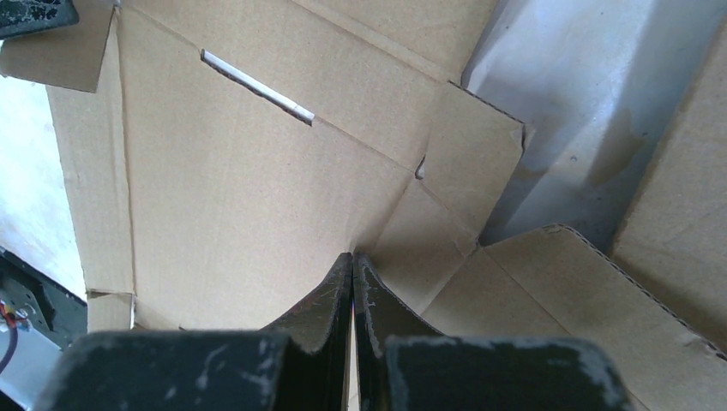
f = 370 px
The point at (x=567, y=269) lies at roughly 9.8cm from the camera.
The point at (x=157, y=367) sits 3.1cm from the camera.
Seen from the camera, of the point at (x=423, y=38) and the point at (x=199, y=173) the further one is the point at (x=199, y=173).
